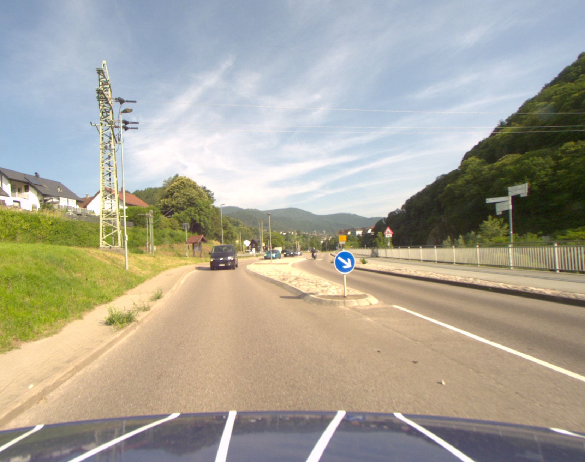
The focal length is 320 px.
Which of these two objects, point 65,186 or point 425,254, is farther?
point 65,186

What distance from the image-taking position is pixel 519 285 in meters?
11.8

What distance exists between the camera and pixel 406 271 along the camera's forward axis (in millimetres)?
18515

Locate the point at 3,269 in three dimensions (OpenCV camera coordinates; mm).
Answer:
(-7602, 985, 7137)

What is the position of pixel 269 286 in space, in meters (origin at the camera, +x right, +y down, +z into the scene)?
(-1.05, 2.29, 13.16)

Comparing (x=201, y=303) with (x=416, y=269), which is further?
(x=416, y=269)

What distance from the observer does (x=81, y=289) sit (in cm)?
851

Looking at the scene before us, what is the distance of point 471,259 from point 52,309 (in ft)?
65.8

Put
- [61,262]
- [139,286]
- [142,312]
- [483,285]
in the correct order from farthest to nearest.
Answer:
[139,286] → [483,285] → [61,262] → [142,312]

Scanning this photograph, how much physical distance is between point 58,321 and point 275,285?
8.47 metres

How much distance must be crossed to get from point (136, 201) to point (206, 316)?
68633 mm

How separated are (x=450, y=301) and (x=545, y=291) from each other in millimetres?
2807

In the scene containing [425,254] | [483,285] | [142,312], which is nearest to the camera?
[142,312]

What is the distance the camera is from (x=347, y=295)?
9570 millimetres

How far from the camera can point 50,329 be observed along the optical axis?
5.58 metres

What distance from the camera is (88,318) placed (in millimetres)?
6966

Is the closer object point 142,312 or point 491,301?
point 142,312

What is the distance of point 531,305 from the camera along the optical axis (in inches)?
350

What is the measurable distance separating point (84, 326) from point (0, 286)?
7.11 ft

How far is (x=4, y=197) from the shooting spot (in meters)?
44.6

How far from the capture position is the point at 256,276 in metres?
17.4

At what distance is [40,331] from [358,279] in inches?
529

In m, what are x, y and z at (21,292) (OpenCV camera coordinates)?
(-6.11, 1.36, 6.16)
